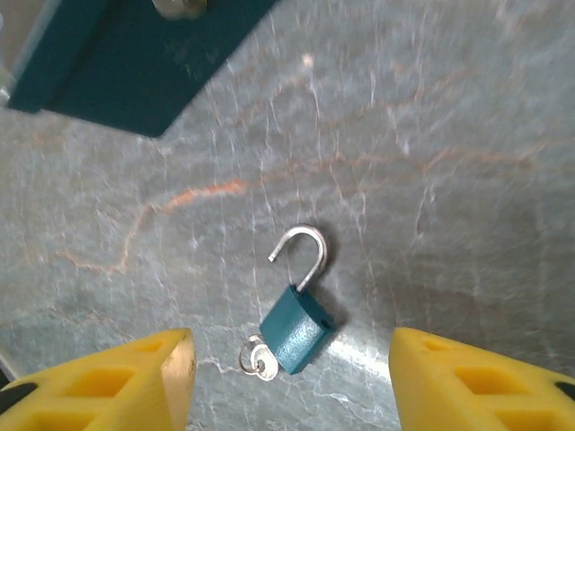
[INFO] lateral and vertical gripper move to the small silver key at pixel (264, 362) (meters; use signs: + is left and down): (0.012, 0.050)
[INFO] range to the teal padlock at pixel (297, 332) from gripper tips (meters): 0.039
